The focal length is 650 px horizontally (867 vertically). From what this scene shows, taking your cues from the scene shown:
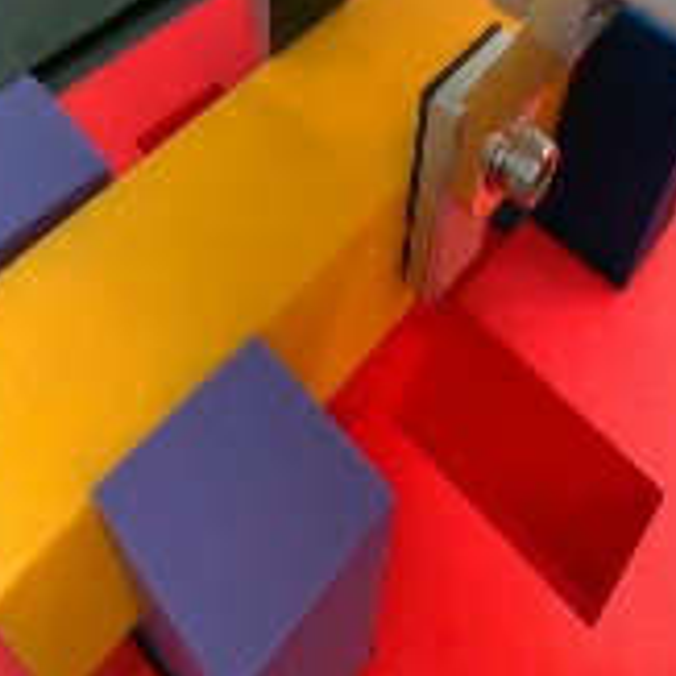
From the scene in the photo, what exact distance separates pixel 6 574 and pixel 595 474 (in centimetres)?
13.7

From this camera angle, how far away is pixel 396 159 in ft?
0.397

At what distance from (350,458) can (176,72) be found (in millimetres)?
164

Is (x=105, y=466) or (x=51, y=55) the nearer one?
(x=105, y=466)

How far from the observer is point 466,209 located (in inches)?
4.49

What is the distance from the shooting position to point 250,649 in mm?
78

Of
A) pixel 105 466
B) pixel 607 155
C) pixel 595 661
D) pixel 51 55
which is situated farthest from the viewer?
pixel 51 55

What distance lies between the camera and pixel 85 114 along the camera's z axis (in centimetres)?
21.0

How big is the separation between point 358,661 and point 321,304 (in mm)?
50

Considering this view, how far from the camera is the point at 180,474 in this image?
3.52 inches

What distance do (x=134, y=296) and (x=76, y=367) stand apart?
0.041 ft

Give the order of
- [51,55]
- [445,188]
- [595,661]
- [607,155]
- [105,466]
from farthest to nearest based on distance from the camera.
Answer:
[51,55], [607,155], [595,661], [445,188], [105,466]

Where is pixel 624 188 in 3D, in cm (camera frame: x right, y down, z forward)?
(7.2, -2.8, 16.5)

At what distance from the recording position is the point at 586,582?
0.608ft

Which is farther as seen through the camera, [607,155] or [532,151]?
[607,155]

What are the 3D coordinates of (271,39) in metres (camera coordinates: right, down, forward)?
(-0.014, -0.046, 0.132)

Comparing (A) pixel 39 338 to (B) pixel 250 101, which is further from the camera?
(B) pixel 250 101

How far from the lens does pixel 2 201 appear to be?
0.373 ft

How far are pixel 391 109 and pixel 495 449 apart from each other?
0.093m

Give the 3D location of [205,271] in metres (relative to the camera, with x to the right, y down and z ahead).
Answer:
(-0.022, -0.008, 0.107)

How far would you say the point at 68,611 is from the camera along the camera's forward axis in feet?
0.314

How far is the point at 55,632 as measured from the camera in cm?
9.6

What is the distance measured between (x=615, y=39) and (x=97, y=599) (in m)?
0.139
